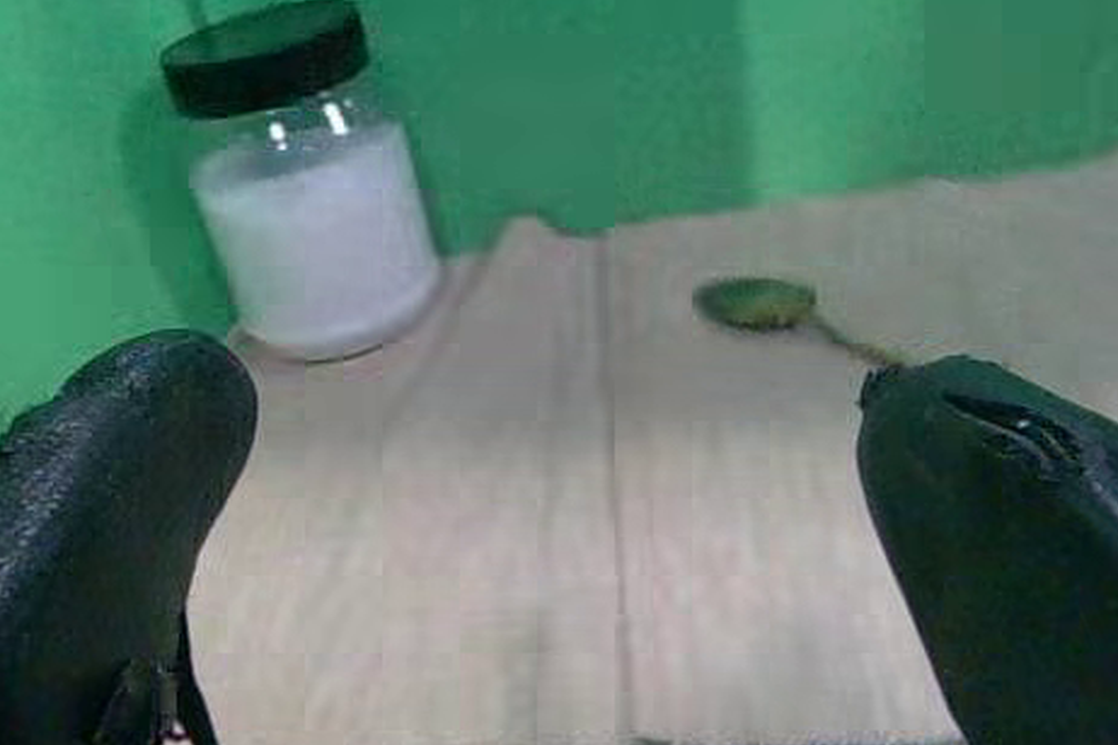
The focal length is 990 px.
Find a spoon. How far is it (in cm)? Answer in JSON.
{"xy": [736, 303], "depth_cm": 44.5}
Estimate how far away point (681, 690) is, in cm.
28.0
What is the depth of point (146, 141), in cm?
47.4
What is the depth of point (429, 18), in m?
0.495
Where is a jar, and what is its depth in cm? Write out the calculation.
Pixel: (301, 170)
Endpoints: (249, 15), (361, 350)
Span in pixels = √((361 − 249)² + (350 − 15)²) = 353 px
Real span ≈ 16.6 cm
Depth = focal length × real span / span in pixels = 990 × 16.6 / 353 = 46.6 cm
